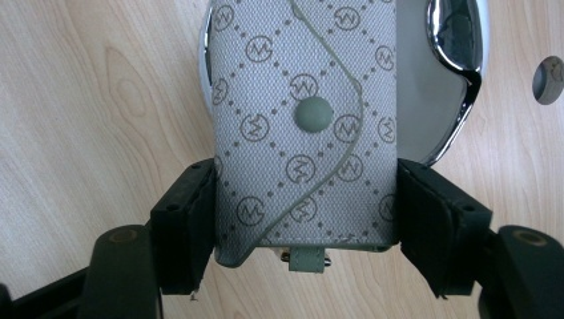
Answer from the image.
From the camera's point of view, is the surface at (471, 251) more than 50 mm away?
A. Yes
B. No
A
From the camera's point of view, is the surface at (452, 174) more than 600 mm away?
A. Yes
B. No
B
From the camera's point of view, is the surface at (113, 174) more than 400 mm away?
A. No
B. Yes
A
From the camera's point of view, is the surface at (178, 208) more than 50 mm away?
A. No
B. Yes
B
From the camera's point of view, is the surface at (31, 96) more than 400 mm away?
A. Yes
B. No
B
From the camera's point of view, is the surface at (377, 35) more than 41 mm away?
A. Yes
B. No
A
